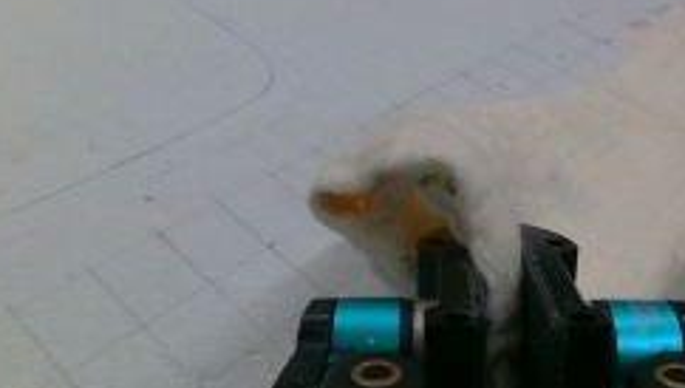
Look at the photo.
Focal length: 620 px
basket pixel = No basket in view.
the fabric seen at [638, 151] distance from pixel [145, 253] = 15.6 centimetres.
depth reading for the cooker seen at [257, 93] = No cooker in this image.
